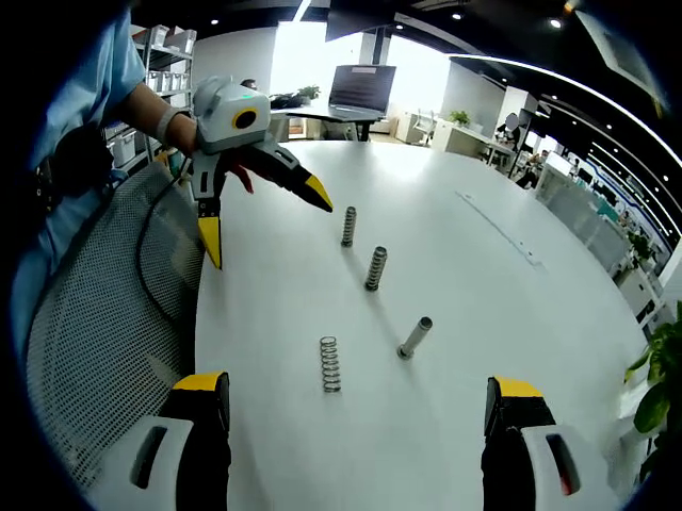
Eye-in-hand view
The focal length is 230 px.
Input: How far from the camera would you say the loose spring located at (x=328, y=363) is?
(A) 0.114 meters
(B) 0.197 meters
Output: B
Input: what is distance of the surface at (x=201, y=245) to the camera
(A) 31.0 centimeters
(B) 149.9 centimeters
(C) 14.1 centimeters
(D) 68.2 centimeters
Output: A
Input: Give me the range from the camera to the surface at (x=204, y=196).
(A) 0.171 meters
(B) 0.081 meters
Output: A
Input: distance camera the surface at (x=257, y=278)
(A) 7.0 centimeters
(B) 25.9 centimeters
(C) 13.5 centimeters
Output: B
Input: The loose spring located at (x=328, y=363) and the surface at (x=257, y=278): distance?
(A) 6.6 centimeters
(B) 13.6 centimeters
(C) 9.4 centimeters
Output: B
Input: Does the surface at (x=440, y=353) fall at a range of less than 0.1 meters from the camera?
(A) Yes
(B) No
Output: B
